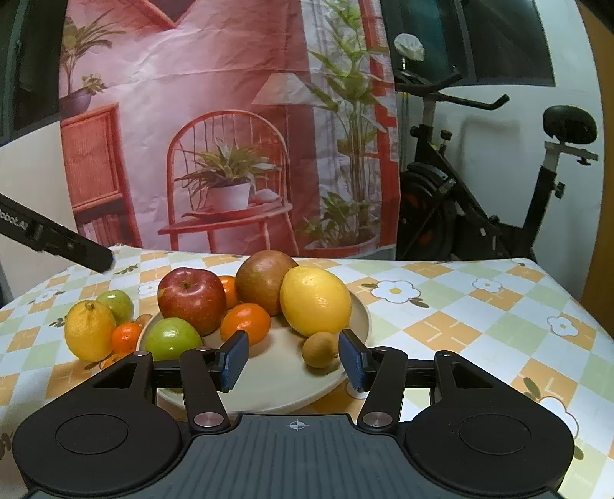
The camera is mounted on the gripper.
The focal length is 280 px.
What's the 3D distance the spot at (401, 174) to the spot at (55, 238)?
1.369 meters.
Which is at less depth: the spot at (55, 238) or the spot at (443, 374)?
The spot at (443, 374).
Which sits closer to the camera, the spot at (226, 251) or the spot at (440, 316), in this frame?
The spot at (440, 316).
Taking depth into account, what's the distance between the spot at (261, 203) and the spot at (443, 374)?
0.977 meters.
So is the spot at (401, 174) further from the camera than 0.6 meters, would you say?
Yes.
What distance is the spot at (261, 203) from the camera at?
1.000 meters.
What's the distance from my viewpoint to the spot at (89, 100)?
0.624 meters.
